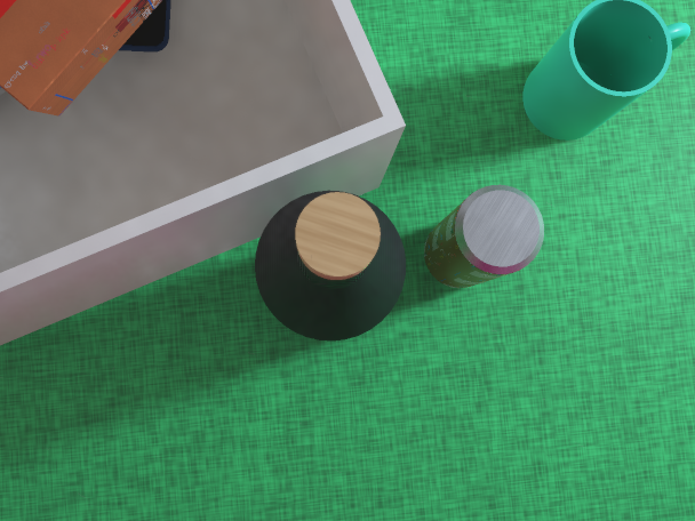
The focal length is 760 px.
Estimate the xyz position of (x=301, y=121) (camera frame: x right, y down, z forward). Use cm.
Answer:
(-3.5, -10.5, 57.5)

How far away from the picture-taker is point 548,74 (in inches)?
20.69

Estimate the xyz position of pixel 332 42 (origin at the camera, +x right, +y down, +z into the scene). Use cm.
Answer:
(-0.9, -13.3, 46.4)

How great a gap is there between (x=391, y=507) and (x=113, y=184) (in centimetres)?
31.3

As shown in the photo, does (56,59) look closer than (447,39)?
Yes

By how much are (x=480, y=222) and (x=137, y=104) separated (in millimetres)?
285

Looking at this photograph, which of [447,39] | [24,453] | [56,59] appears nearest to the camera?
[56,59]

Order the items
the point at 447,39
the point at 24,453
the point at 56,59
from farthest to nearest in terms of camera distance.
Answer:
the point at 447,39
the point at 24,453
the point at 56,59

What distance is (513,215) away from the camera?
0.441m

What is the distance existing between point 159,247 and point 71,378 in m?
0.166

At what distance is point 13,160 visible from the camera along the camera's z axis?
1.847 feet

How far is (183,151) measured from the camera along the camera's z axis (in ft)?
1.868

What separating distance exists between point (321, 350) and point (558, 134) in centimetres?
24.1

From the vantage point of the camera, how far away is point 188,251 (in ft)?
1.648

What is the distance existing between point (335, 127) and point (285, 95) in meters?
0.045

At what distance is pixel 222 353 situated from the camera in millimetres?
558

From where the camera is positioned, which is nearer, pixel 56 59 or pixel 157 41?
pixel 56 59

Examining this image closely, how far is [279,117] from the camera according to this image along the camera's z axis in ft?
1.887

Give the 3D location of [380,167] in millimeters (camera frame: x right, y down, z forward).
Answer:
(21, -61, 496)

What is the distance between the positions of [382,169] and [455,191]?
92 mm

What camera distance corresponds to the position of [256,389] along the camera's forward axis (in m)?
0.557

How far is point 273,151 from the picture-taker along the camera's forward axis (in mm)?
572
